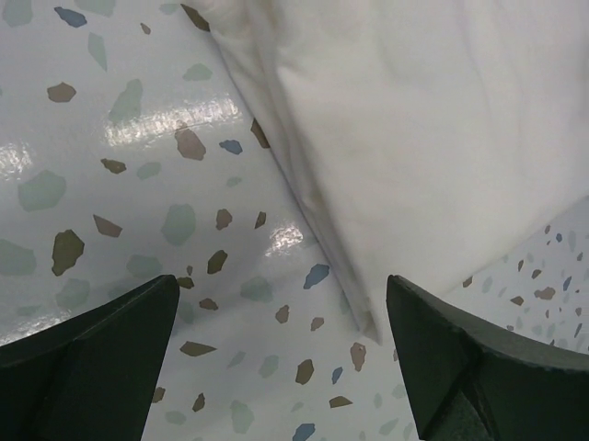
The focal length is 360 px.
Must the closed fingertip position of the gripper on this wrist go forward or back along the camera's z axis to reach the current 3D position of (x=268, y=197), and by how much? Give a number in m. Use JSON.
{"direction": "forward", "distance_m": 0.048}

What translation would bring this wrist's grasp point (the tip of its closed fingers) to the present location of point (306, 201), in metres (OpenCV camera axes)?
(0.012, -0.036, 0.049)

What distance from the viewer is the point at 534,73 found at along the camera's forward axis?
8.70 inches

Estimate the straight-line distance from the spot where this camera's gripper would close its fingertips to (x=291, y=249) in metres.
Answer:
0.059

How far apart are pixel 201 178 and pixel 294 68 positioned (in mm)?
69

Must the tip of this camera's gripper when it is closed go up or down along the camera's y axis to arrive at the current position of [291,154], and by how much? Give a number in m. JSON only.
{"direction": "up", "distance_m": 0.060}

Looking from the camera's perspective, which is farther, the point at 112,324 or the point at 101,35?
the point at 101,35

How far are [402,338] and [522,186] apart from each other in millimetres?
154

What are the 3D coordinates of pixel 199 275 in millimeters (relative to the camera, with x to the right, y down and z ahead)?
(-52, 27, 185)

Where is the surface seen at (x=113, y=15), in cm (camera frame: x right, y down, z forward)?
(-8.2, -9.1, 15.5)

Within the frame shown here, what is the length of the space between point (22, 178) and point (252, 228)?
0.104m

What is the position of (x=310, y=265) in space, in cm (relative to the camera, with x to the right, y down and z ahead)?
(0.6, 2.5, 21.3)

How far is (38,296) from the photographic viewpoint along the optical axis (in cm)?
15.5

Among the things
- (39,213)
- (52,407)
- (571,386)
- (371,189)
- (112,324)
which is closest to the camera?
(571,386)

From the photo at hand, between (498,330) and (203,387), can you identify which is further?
(203,387)

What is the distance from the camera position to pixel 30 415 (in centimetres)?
6.6

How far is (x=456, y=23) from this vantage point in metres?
0.191

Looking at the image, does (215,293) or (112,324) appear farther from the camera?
(215,293)

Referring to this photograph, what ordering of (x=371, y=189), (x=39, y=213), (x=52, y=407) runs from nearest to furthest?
(x=52, y=407) < (x=39, y=213) < (x=371, y=189)

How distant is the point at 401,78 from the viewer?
184 millimetres

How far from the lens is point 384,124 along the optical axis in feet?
0.602

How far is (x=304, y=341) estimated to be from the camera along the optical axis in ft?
0.712

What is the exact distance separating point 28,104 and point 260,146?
102 mm

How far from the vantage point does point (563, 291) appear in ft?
1.095

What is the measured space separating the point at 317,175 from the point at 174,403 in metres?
0.141

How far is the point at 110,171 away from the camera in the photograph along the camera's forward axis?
0.162 meters

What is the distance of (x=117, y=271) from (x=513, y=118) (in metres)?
0.238
